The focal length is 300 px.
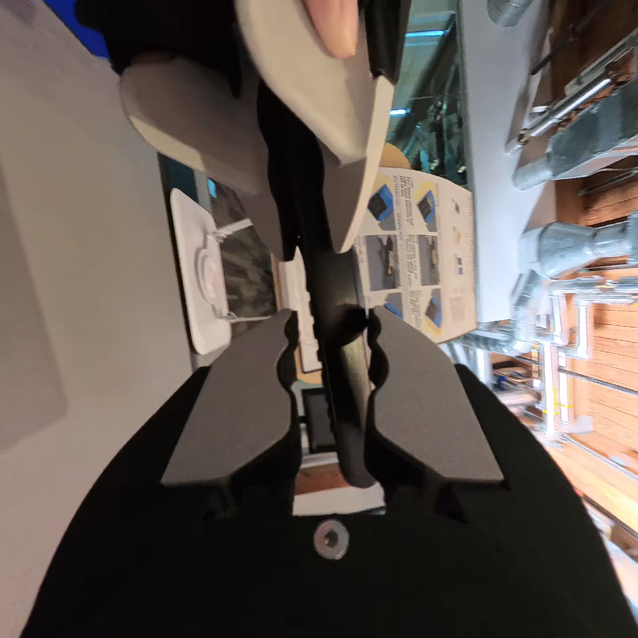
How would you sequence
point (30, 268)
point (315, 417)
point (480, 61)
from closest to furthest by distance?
point (30, 268) → point (315, 417) → point (480, 61)

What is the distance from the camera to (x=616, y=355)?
2522 mm

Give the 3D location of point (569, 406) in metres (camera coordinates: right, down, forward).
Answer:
(2.312, 0.804, 2.640)

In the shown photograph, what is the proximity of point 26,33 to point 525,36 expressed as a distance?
3.776m

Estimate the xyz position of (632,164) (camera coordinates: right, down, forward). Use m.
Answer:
(2.384, -1.168, 2.203)

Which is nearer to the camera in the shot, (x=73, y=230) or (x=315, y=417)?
(x=73, y=230)

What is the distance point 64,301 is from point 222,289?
333 millimetres

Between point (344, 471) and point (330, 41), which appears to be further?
point (344, 471)

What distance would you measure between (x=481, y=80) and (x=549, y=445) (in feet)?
10.867

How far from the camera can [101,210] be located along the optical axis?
0.268 m

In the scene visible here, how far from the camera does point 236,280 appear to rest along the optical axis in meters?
3.685

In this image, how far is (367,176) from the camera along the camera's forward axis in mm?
104

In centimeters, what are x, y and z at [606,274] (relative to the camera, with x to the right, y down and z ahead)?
(251.8, -39.1, 252.1)

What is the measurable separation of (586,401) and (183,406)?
3.957 metres

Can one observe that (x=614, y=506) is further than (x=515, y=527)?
Yes

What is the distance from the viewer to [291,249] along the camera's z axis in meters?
0.129

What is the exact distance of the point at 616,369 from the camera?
253.3 centimetres

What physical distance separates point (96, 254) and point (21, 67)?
0.388 ft

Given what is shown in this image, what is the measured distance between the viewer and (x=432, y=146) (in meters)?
4.061

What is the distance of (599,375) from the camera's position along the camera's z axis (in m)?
2.702

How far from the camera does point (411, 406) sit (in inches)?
3.07

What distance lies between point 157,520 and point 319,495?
5.415 metres

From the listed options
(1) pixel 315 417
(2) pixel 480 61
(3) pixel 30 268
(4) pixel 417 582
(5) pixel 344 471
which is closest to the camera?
(4) pixel 417 582
